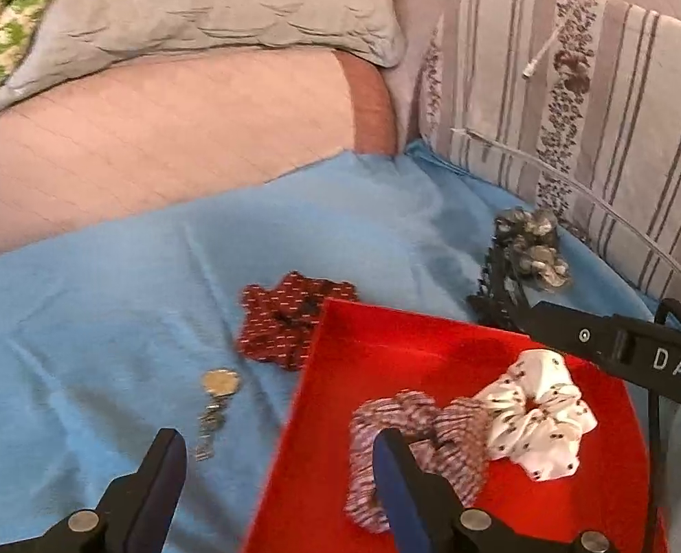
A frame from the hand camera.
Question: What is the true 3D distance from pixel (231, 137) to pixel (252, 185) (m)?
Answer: 0.076 metres.

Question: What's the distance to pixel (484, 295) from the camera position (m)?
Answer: 0.357 metres.

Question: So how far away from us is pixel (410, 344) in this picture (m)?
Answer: 0.310 metres.

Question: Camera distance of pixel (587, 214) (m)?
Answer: 0.476 metres.

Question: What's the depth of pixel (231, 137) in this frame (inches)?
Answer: 21.2 inches.

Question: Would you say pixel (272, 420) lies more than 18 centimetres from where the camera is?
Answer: Yes.

